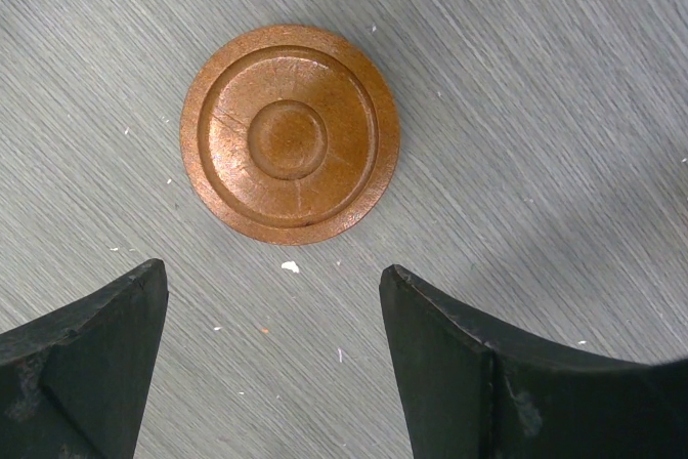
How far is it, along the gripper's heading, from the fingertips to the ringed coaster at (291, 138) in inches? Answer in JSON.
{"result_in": 3.7}
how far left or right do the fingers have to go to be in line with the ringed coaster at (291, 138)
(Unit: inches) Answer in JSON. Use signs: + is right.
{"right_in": 0.3}
